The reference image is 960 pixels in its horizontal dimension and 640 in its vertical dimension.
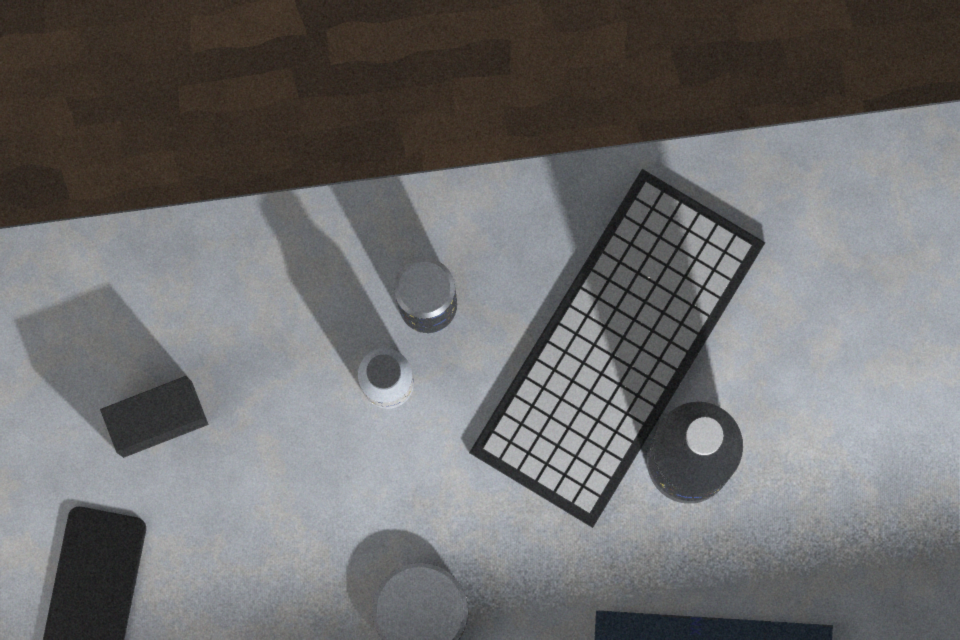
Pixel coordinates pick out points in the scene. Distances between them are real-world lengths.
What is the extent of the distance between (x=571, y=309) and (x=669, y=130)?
978 mm

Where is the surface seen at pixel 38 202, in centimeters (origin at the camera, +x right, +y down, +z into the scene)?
(-50.4, -13.4, 444.5)

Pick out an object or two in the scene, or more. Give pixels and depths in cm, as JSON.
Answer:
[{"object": "bottle", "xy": [694, 452], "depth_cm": 322.7}, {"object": "can", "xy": [426, 295], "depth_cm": 338.6}]

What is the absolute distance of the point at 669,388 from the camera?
3495 millimetres

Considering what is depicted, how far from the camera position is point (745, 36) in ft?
14.626

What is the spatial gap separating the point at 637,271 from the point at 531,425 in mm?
169

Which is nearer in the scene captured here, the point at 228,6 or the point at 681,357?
the point at 681,357

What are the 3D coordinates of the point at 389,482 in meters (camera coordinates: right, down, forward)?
(-0.081, 0.146, 3.503)

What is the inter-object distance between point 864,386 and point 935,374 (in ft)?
0.213

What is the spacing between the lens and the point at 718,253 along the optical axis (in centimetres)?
350.5

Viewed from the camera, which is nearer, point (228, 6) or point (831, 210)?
point (831, 210)

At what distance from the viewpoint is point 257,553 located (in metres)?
3.497

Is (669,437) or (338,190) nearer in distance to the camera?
(669,437)

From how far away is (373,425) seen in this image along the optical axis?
3.509 meters

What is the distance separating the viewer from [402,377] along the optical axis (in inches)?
134.83

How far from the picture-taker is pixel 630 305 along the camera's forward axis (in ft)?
11.486

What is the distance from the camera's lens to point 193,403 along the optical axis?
3448 millimetres

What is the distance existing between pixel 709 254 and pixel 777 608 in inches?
12.74
